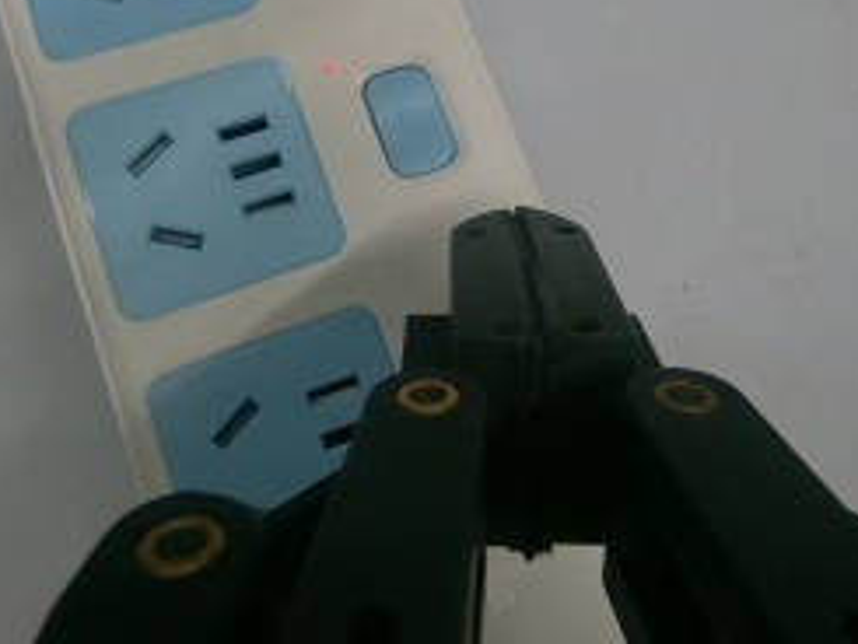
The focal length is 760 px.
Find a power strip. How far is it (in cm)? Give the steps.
Location: (278, 141)
Endpoints: (51, 183), (477, 55)
Span in pixels = sqrt((477 - 51)**2 + (183 - 55)**2) = 445 px
True span ~ 6.9 cm
Depth = focal length * true span / span in pixels = 760 * 6.9 / 445 = 11.8 cm
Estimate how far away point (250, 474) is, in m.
0.107
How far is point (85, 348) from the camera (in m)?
0.134
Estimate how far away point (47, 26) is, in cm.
11.6
